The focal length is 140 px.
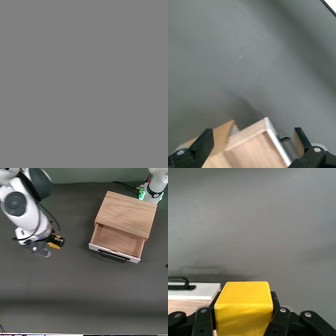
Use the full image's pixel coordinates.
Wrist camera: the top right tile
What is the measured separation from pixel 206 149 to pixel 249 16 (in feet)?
1.562

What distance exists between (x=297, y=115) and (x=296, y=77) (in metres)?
0.159

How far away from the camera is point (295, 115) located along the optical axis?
0.556m

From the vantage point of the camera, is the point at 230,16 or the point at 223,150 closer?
the point at 223,150

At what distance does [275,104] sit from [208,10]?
42.4cm

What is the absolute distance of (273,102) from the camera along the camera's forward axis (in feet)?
1.808

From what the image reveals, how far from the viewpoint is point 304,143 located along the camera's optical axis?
113mm

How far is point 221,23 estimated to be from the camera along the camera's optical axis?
0.509m

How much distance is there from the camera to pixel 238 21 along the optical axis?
504 millimetres

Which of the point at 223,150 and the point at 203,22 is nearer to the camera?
the point at 223,150

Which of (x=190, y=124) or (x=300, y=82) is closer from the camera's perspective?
(x=300, y=82)

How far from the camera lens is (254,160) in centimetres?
46.1

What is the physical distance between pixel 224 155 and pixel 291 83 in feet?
1.118

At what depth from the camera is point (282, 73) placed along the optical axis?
20.80 inches

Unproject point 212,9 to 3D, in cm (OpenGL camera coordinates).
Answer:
(-14.0, 26.4, -50.2)

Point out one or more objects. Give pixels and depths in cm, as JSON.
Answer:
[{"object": "drawer", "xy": [254, 147], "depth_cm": 45.4}]

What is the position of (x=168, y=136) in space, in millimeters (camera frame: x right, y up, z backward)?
(-347, -218, -600)

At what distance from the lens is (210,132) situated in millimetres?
148
